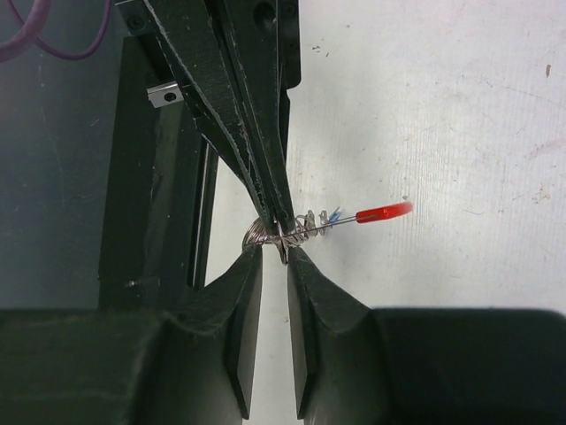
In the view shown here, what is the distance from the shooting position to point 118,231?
0.46m

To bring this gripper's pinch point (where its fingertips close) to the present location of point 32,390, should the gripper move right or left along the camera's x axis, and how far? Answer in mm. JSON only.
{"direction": "left", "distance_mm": 18}

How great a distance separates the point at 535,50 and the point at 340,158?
0.22 m

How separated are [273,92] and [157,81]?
0.251 feet

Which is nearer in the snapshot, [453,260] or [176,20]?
[176,20]

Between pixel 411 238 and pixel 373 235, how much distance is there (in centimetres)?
3.9

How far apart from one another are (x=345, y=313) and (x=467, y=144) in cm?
34.6

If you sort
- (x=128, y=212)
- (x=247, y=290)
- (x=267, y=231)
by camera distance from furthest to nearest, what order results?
(x=128, y=212) → (x=267, y=231) → (x=247, y=290)

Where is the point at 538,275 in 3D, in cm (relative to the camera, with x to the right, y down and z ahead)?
(25.2, 6.3, 33.8)

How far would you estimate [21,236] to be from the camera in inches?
19.97

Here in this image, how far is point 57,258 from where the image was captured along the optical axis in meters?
0.49

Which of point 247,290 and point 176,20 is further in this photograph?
point 176,20

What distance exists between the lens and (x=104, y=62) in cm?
48.2

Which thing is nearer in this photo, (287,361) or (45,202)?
(287,361)

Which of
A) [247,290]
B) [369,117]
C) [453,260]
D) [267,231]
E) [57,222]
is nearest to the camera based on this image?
[247,290]

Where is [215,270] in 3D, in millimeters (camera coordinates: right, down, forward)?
(-81, 72, 427)

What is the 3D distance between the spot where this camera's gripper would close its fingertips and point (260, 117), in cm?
5.7

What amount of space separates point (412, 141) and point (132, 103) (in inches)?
14.21

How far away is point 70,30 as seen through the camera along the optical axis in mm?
500

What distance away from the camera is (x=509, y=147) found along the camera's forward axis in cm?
34.9

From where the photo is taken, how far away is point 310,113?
1.327 feet

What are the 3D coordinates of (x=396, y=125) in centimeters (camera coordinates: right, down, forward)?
(12.6, -9.4, 37.9)

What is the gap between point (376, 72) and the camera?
387 millimetres

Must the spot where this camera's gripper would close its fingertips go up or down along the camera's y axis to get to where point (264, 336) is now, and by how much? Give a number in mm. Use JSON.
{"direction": "down", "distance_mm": 128}

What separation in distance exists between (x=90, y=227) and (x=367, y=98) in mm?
397

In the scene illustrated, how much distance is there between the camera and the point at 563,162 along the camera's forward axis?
0.34 meters

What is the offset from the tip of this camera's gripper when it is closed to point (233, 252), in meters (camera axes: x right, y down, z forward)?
(-0.055, 0.031, 0.272)
